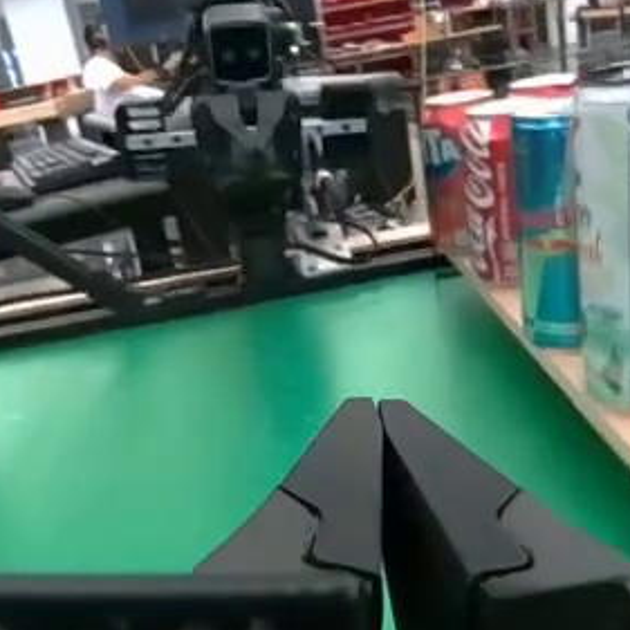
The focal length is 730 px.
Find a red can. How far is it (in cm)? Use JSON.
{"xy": [492, 227], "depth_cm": 51.5}
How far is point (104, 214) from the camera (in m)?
1.08
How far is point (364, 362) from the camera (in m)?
0.56
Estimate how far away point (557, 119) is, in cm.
37.8
